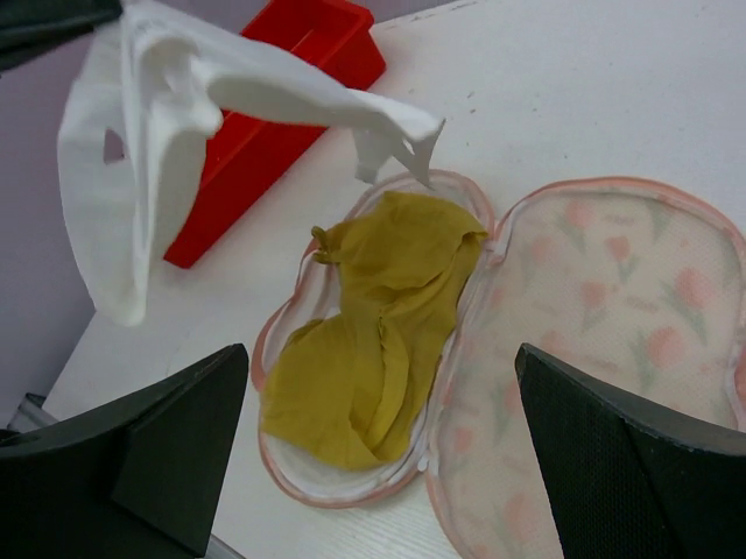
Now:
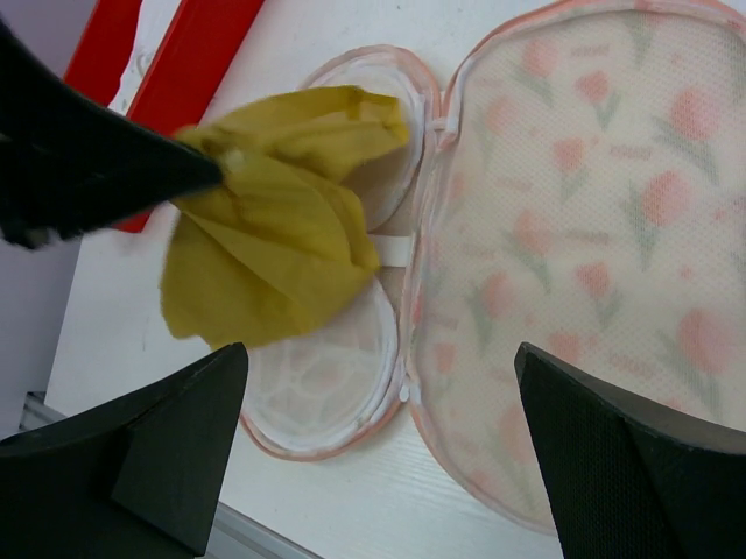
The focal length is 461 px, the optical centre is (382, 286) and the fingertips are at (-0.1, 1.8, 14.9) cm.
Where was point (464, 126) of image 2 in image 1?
[510, 252]
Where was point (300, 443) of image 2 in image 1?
[318, 490]
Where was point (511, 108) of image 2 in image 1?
[551, 248]
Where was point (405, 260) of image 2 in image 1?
[444, 349]
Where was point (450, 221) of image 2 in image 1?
[487, 326]
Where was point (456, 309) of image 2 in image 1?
[479, 400]
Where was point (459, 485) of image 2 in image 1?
[460, 555]
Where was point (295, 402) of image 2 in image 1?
[321, 455]
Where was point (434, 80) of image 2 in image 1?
[490, 210]
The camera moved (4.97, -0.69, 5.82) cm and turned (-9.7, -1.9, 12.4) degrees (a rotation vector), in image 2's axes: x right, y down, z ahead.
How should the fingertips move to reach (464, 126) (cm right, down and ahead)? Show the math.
Match in image 1: (510, 252)
Lens distortion: small
With the camera's turn undone = (510, 252) rotated by (9.7, 1.9, -12.4) degrees = (512, 142)
Parallax in x = 512 − 464 = 48 px
Pixels from centre = 512 − 382 = 130 px
Depth = (focal length × move right − pixels from centre × move ahead) / parallax = (461 × 4.97 − 130 × 5.82) / 48 = (2291.17 − 756.6) / 48 = 1534.57 / 48 = 32.0 cm
Right of the camera = (x − centre x) × depth / focal length = (464 − 382) × 32.0 / 461 = 5.7 cm
Down from the camera = (y − centre y) × depth / focal length = (126 − 286) × 32.0 / 461 = -11.1 cm
From the fingertips = (right, down, depth) − fingertips = (5.7, -11.1, 32.0) − (-0.1, 1.8, 14.9) = (5.8, -12.9, 17.1) cm
Is that point where the fingertips would close? no
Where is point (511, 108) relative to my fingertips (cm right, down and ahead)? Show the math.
Match in image 1: (551, 248)
Lens distortion: small
With the camera's turn undone = (551, 248) rotated by (9.7, 1.9, -12.4) degrees = (554, 128)
Parallax in x = 554 − 511 = 43 px
Pixels from centre = 554 − 382 = 172 px
Depth = (focal length × move right − pixels from centre × move ahead) / parallax = (461 × 4.97 − 172 × 5.82) / 43 = (2291.17 − 1001.04) / 43 = 1290.13 / 43 = 30.0 cm
Right of the camera ≈ 8.5 cm
Down from the camera ≈ -11.7 cm
From the fingertips = (right, down, depth) − fingertips = (8.5, -11.7, 30.0) − (-0.1, 1.8, 14.9) = (8.6, -13.5, 15.1) cm
Is that point where the fingertips would close? no
